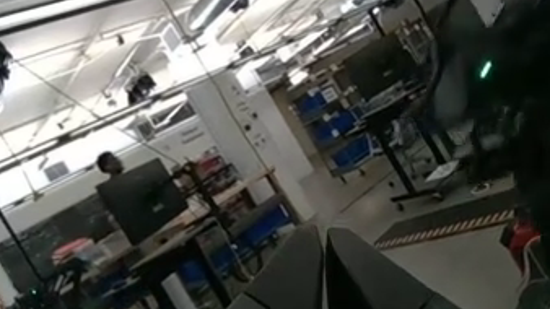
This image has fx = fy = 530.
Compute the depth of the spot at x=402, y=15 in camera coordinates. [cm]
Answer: 502.9 cm.
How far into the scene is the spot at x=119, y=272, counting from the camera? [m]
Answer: 3.505 m.
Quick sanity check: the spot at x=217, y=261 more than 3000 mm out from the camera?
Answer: Yes.
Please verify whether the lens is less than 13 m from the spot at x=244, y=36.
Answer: Yes.
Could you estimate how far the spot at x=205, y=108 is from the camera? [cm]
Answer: 524.6 cm.
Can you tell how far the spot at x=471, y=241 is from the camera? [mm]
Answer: 3372 mm.
